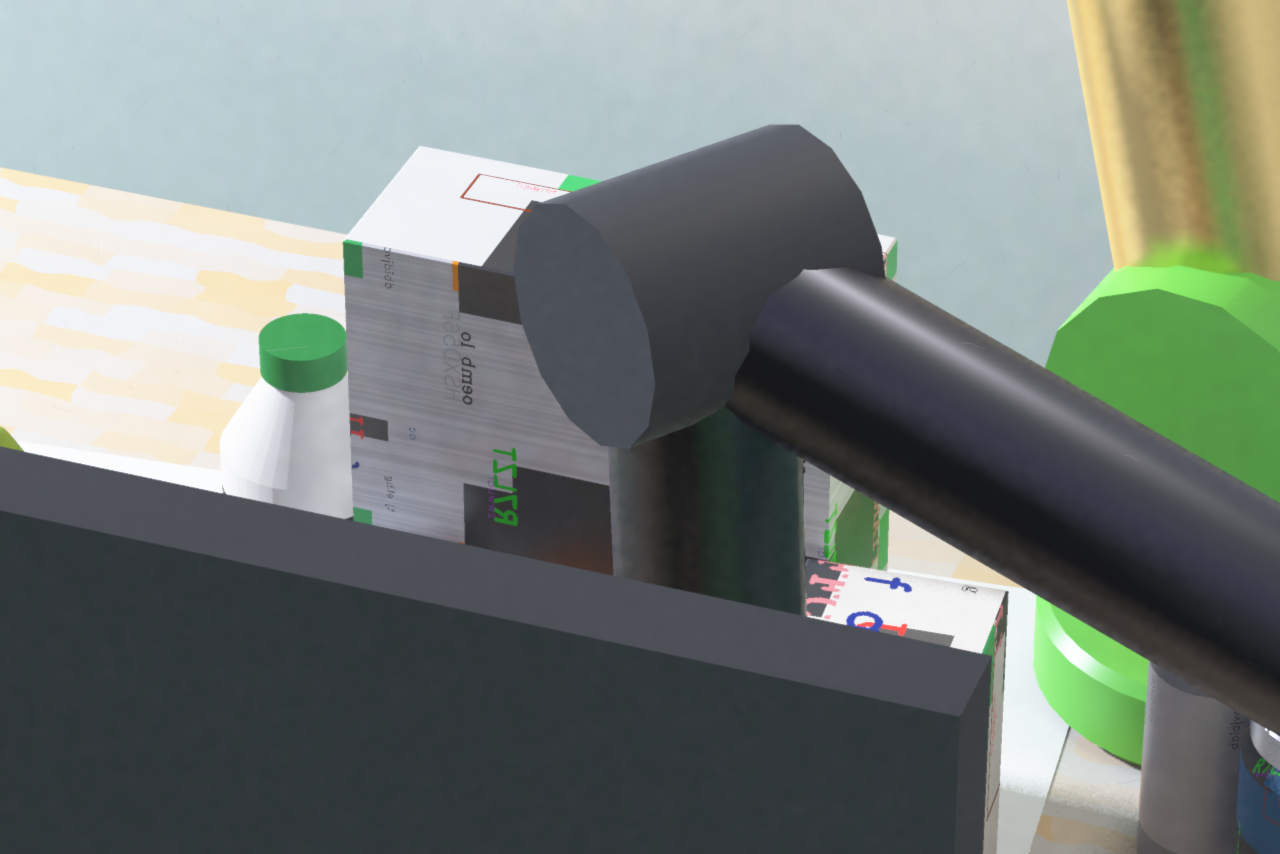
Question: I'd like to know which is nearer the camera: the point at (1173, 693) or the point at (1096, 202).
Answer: The point at (1173, 693).

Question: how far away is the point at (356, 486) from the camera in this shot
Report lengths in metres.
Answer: 1.73 meters.

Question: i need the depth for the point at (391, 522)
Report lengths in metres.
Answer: 1.73 meters.

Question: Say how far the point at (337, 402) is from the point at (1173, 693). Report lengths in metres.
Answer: 0.30 meters.

